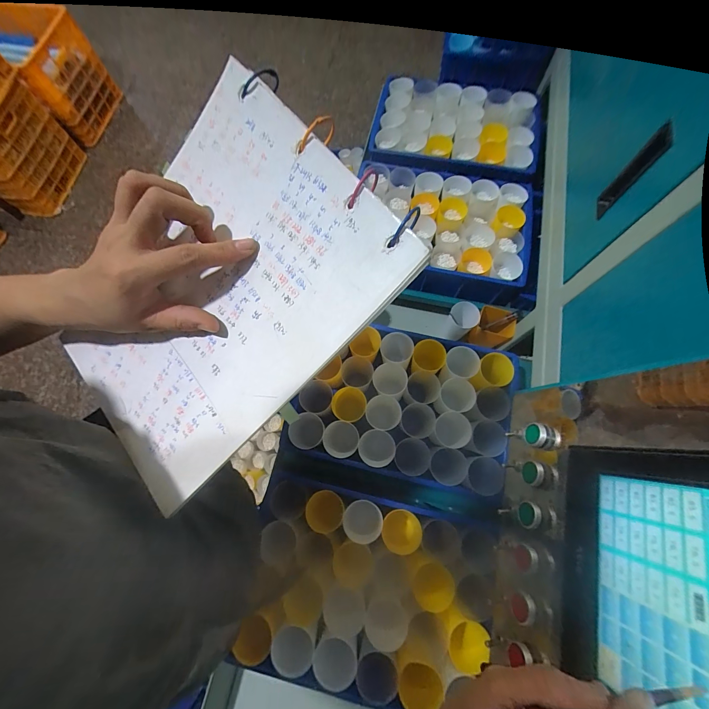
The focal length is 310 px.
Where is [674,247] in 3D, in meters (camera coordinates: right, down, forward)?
(0.334, -0.111, 0.321)

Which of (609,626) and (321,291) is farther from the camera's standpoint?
(609,626)

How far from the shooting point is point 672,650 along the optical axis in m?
0.203

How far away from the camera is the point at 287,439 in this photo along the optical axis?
21.39 inches

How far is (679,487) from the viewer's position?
0.224 metres

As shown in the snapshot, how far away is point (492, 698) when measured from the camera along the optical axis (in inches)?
7.38

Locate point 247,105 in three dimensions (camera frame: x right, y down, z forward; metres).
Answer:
(-0.072, -0.167, 0.206)

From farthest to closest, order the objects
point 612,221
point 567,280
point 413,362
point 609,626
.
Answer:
1. point 413,362
2. point 567,280
3. point 612,221
4. point 609,626

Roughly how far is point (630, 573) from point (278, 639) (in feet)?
1.493

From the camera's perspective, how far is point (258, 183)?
212 millimetres

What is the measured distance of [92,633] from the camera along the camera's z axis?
167 millimetres

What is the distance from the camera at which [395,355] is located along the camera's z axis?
0.625 meters

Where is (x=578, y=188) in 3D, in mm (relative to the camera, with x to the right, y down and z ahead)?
(380, -281, 521)

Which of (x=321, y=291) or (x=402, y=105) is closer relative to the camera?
(x=321, y=291)

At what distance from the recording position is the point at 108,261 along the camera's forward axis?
20.3 centimetres

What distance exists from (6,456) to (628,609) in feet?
1.419

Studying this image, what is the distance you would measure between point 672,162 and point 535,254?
293mm

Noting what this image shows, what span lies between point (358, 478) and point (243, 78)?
1.889ft

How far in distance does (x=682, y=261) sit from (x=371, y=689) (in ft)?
2.135

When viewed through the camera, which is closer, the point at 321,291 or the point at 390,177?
the point at 321,291

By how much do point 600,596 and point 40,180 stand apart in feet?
6.995

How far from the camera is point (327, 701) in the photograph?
571mm

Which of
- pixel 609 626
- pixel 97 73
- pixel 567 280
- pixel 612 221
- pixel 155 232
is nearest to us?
pixel 155 232
